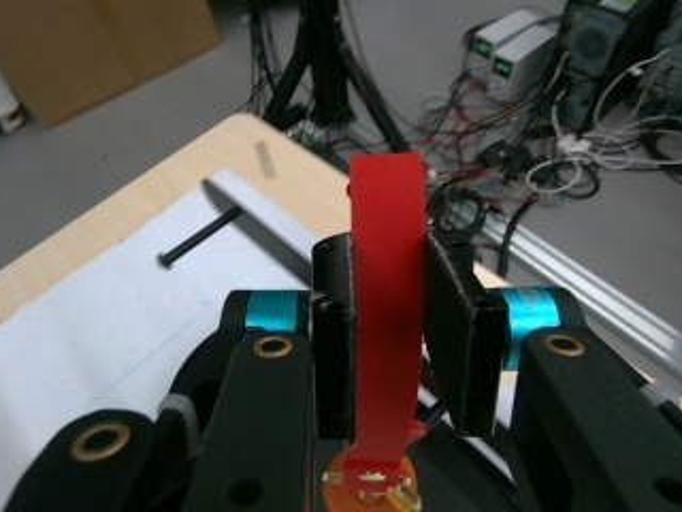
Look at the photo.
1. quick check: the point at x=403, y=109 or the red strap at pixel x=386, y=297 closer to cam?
The red strap at pixel x=386, y=297.
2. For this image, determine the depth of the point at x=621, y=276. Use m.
1.089 metres.
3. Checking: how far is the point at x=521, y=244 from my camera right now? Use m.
1.161 metres.
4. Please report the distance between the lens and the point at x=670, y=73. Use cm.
124.9 centimetres.
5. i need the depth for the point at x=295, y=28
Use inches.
73.6 inches.
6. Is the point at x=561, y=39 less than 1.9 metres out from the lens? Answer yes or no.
Yes.
